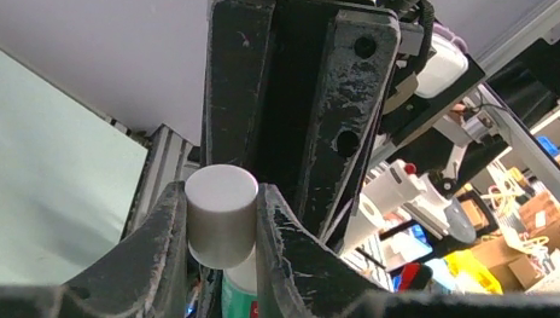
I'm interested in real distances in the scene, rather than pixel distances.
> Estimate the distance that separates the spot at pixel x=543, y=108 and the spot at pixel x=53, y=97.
0.823 m.
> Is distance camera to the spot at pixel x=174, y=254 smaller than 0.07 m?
No.
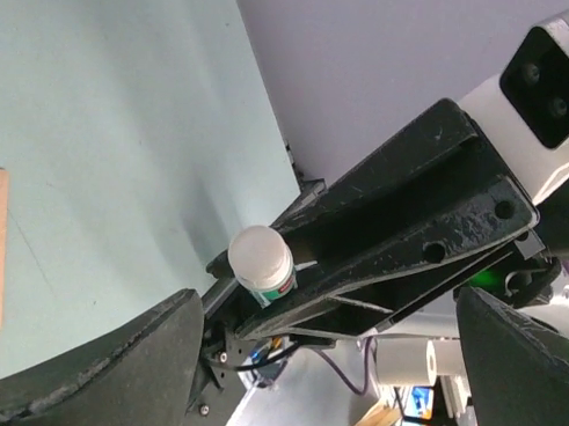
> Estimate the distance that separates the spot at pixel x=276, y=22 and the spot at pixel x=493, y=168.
0.629 m.
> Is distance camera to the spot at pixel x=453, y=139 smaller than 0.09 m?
No.
